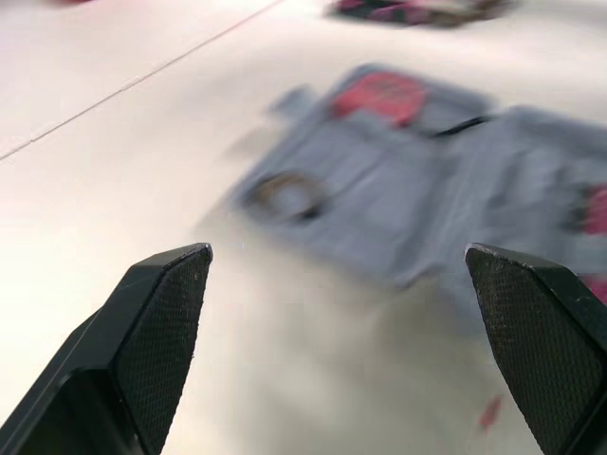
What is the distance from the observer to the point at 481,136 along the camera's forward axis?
0.886ft

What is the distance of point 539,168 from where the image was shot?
253 mm

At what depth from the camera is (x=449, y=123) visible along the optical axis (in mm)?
294

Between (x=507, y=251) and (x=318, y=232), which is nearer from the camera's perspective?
(x=507, y=251)

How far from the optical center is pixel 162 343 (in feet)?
0.230

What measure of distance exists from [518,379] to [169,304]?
73 millimetres

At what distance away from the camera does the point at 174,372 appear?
7.6 centimetres

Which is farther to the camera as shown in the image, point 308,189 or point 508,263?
point 308,189

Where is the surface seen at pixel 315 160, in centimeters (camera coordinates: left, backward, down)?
(-0.8, -26.1, -4.8)

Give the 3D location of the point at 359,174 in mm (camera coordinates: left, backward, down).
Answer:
(-38, -254, -37)

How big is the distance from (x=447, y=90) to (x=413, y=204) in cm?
13.0

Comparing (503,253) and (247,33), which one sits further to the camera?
(247,33)

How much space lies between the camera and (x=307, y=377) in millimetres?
170

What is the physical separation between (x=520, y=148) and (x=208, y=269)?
258mm

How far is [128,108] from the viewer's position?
318 millimetres

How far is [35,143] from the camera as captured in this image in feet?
0.946

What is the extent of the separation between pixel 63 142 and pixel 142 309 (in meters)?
0.288

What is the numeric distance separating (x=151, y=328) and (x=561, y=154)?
0.307 meters

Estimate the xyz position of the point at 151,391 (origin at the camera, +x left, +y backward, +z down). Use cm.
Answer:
(2.7, -6.6, 2.8)

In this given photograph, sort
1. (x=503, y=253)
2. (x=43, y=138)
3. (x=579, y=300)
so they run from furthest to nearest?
(x=43, y=138), (x=503, y=253), (x=579, y=300)

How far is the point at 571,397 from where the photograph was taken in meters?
0.062

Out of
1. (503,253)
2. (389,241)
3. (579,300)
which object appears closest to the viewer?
(579,300)

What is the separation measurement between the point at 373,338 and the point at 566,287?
0.407 ft
